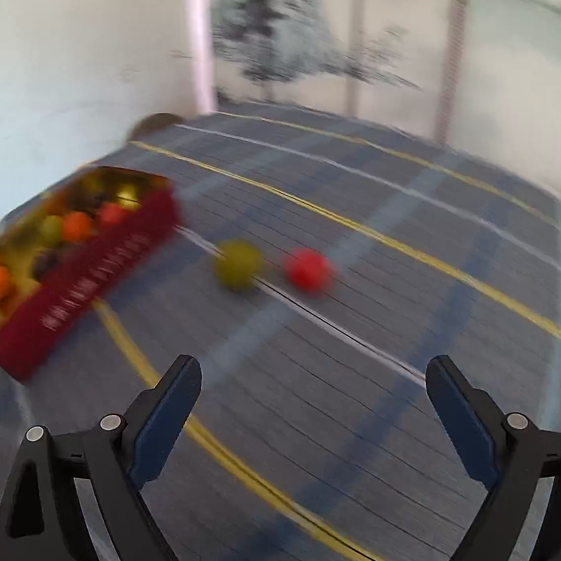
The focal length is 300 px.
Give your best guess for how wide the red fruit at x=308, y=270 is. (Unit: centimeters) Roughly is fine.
3 cm.
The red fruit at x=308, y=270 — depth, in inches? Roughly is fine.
8 in.
